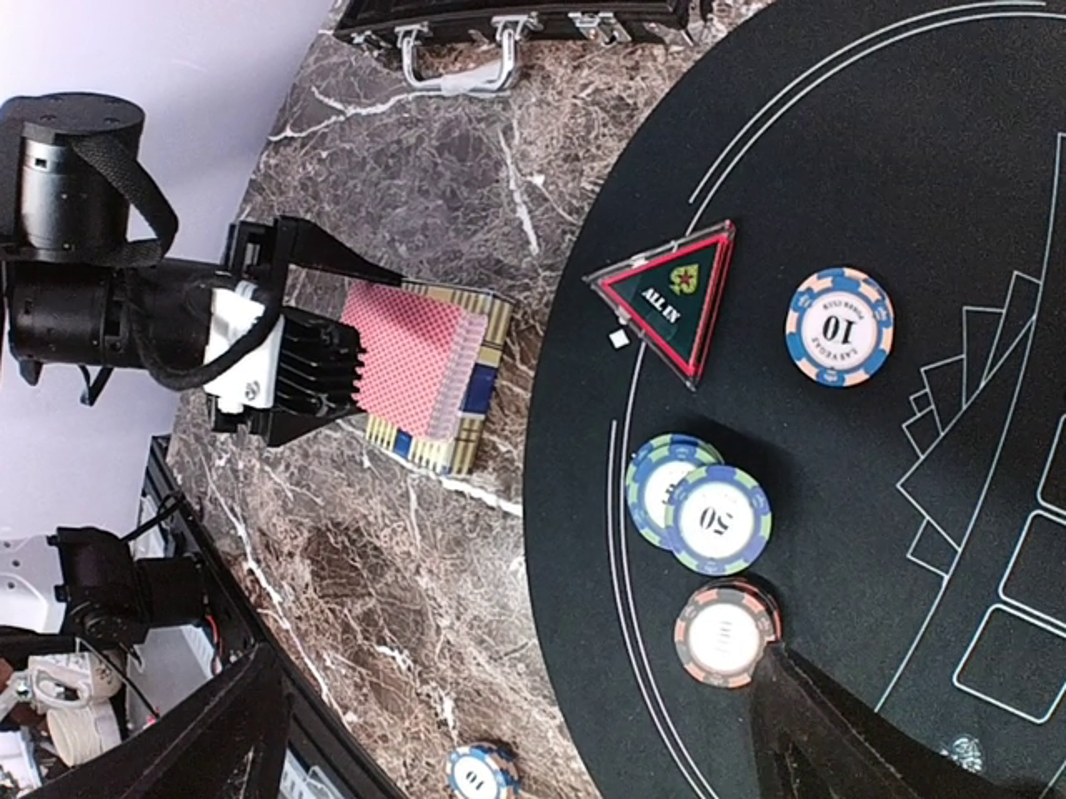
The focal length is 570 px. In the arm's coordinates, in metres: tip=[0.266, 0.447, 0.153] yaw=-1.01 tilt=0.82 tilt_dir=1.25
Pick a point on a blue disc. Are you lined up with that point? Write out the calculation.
Blue disc: pixel (720, 520)
Going straight down, the gripper lands at: (714, 582)
Offset right in the picture ≈ 0.005 m
Offset up in the picture ≈ 0.024 m
Picture right, in the arm's axes = (cos(yaw), sin(yaw)) = (cos(-1.01), sin(-1.01)) = (0.532, -0.847)
Picture up, in the arm's axes = (-sin(yaw), cos(yaw)) = (0.847, 0.532)
Move = offset right × picture right + offset up × picture up = 0.005 × (0.532, -0.847) + 0.024 × (0.847, 0.532) = (0.023, 0.009) m
New position = tip + move = (0.266, 0.447) + (0.023, 0.009) = (0.289, 0.456) m
Length of the move = √(0.023² + 0.009²) = 0.025 m
Lined up (within 0.02 m)? 0.025 ≥ 0.02, so no
